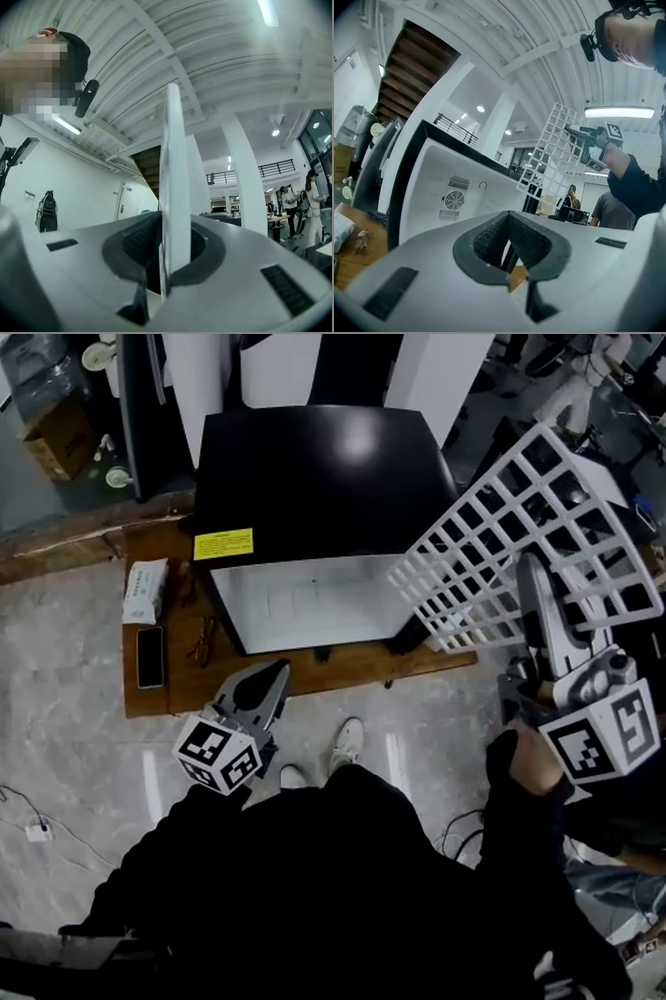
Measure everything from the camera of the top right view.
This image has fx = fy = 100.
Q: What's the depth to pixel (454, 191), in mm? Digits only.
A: 389
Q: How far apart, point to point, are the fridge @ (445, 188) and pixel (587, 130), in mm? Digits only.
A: 548
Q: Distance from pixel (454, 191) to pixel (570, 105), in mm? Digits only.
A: 2299
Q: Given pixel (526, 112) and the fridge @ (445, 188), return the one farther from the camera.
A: pixel (526, 112)
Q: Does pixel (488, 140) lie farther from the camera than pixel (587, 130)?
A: yes
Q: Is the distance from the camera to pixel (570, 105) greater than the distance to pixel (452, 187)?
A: yes
